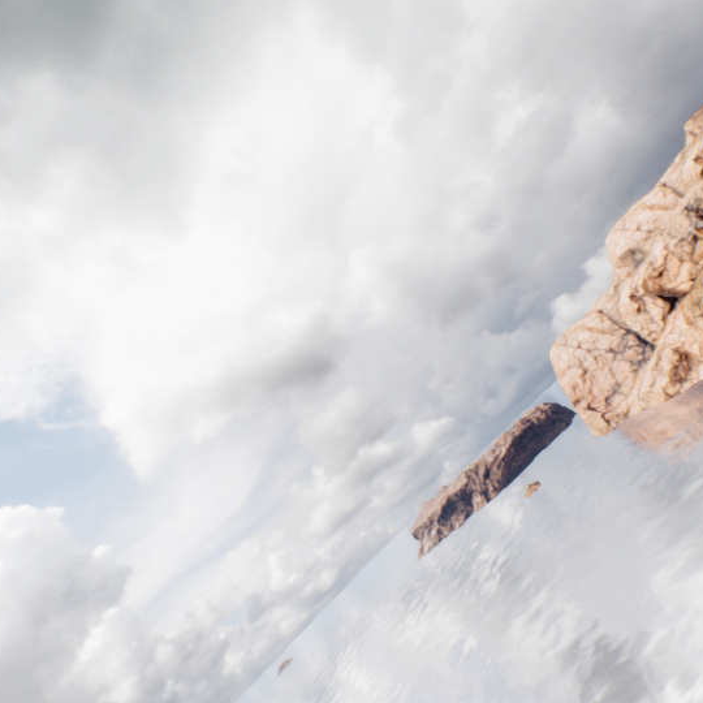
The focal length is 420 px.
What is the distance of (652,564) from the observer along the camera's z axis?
55608mm

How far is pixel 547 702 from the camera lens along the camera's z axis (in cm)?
4955

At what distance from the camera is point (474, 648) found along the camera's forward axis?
7625 centimetres

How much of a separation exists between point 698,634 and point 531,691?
75.0 feet

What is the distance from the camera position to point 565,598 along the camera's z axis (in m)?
65.8

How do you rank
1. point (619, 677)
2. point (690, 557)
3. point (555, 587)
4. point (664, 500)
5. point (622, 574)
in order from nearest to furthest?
point (619, 677), point (690, 557), point (622, 574), point (664, 500), point (555, 587)

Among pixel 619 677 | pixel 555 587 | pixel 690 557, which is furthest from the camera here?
pixel 555 587

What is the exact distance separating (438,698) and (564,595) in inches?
1139

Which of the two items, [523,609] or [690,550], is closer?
[690,550]

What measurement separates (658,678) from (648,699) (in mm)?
2239

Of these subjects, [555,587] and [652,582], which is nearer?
[652,582]

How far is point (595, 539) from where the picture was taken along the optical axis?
7406 cm

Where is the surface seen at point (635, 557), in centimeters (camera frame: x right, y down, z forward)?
(3991, 2917, 5990)

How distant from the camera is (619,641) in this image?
48726 millimetres

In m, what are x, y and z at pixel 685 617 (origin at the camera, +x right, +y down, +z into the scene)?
(34.39, 27.60, 44.02)

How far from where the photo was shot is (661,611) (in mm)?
47333

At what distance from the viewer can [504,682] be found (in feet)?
196

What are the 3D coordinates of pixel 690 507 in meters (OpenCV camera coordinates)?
(47.03, 21.75, 59.66)

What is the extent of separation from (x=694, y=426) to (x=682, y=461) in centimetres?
1219

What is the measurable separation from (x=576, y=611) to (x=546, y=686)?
12532mm

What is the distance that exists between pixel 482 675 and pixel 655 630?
32.3 metres

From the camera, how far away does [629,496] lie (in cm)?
7749

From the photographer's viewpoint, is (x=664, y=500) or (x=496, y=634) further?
(x=496, y=634)
